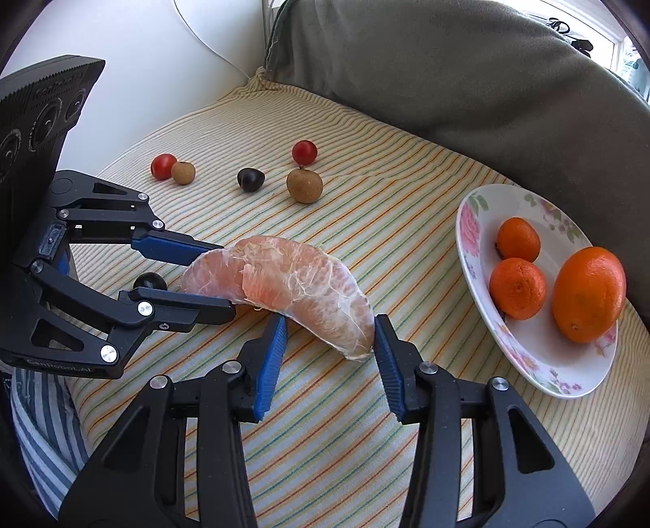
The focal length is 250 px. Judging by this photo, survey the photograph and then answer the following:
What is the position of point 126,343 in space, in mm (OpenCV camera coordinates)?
(-80, 35, 72)

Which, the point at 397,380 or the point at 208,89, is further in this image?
the point at 208,89

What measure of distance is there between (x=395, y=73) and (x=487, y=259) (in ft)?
0.760

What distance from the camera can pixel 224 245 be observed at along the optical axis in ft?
0.563

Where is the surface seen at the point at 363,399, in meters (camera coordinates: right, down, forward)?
(0.018, 0.071, 0.110)

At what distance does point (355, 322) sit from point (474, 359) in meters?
0.080

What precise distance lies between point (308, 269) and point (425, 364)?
6.7 centimetres

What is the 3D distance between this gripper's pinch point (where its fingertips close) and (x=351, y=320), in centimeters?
2.2

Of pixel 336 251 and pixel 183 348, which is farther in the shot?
pixel 336 251

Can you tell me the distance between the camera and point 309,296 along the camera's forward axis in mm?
113

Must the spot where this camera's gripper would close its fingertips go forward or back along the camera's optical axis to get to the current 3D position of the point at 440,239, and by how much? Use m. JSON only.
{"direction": "forward", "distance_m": 0.047}

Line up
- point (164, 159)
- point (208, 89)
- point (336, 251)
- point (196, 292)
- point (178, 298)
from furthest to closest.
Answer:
point (208, 89) → point (164, 159) → point (336, 251) → point (196, 292) → point (178, 298)

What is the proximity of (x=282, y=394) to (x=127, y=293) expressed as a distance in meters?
0.089

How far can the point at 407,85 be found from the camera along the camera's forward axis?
22.9 centimetres

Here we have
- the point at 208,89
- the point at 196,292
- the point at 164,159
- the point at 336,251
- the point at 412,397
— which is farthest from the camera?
the point at 208,89

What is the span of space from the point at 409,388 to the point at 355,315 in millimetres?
48

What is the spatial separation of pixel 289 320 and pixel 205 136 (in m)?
0.295

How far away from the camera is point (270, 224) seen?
18.6 centimetres

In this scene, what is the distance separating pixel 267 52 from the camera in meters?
0.309

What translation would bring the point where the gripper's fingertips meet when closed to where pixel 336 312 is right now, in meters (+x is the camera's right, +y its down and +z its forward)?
(0.003, -0.011, -0.018)

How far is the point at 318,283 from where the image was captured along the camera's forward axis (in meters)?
0.115

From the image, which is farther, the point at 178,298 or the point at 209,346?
the point at 209,346

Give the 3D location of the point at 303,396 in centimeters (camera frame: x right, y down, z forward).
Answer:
(-1.1, 6.9, 11.1)

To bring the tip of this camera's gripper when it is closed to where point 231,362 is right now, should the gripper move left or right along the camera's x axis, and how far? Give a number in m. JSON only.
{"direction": "left", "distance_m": 0.034}

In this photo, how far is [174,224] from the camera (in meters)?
0.185

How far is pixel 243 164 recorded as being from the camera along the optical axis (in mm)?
241

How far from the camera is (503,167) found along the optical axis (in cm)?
20.7
